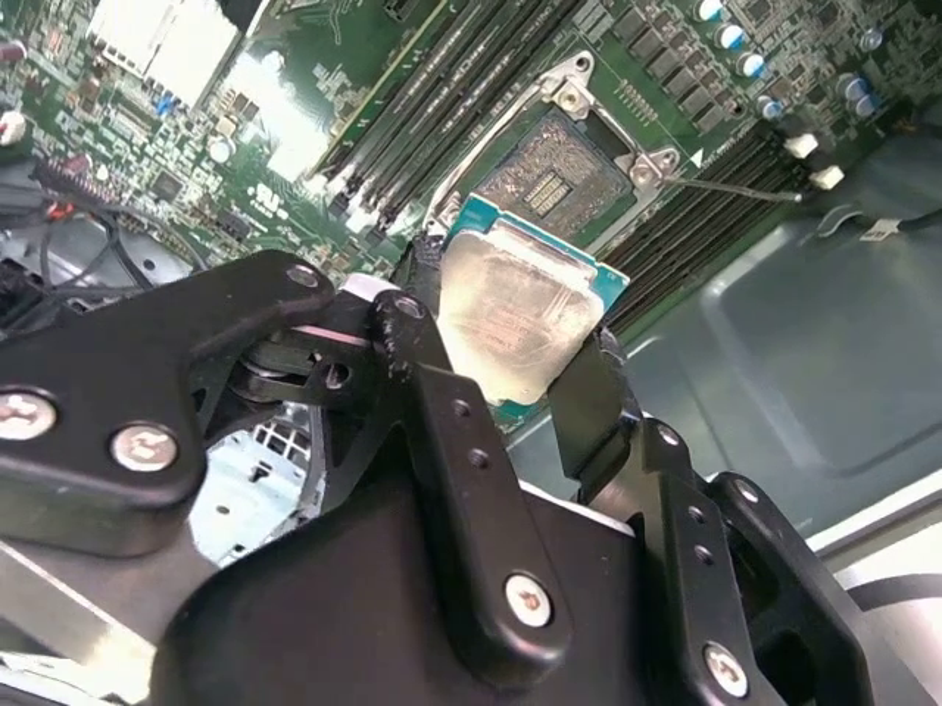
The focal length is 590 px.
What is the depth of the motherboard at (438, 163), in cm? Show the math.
True size ≈ 34.8 cm
Opposite edges: (68, 163), (852, 163)
Size in the image = 852 − 68 = 784 px
Distance = focal length × true size ÷ size in the image = 590 × 34.8 ÷ 784 = 26.2 cm
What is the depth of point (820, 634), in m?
0.088
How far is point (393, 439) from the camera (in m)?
0.092
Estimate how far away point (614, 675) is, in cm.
6.7
